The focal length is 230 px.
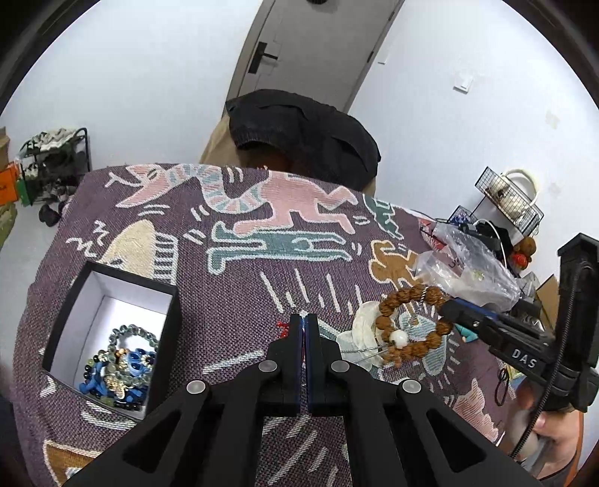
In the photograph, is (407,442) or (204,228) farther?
(204,228)

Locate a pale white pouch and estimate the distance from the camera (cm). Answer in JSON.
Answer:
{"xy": [359, 333], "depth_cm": 26.4}

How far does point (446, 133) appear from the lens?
0.818 m

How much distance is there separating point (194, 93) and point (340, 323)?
157.1 cm

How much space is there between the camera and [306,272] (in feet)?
1.046

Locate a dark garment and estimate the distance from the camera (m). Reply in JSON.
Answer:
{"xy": [303, 139], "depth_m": 0.578}

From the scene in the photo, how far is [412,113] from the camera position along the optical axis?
38.55 inches

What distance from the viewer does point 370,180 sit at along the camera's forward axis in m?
0.643

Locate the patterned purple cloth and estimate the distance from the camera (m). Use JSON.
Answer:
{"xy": [239, 284], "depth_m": 0.267}

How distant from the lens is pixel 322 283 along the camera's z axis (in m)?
0.317

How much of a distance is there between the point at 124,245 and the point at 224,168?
8.72 inches

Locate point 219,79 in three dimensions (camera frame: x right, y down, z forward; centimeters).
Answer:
(-52.1, -114.4, 105.5)

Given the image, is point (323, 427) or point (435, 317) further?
point (435, 317)

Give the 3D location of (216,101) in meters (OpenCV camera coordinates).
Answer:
(-0.553, -1.041, 1.171)

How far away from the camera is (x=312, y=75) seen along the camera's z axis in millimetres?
1203

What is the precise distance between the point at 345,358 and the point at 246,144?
512 mm

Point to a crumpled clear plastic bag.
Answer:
(464, 262)

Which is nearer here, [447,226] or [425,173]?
[447,226]

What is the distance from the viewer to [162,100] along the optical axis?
100.9 cm

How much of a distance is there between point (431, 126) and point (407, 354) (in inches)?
46.34

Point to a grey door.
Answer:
(310,45)

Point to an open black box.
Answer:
[175, 329]

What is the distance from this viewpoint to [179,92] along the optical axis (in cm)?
101.8
